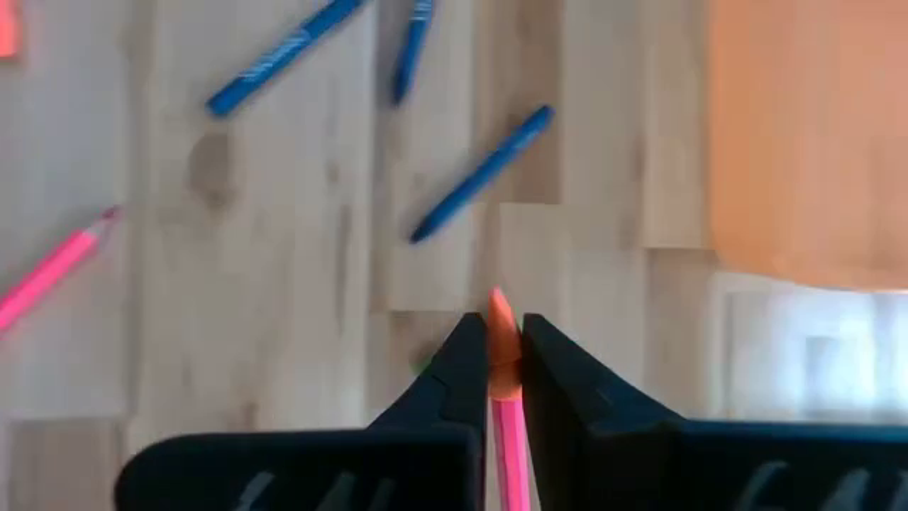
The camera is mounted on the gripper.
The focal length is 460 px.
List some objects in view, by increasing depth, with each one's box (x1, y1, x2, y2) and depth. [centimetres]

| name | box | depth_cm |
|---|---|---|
| blue pen | [206, 0, 363, 118] | 19.0 |
| blue pen | [393, 0, 434, 105] | 20.3 |
| blue pen | [410, 105, 555, 244] | 21.4 |
| orange plastic tray | [709, 0, 908, 290] | 24.5 |

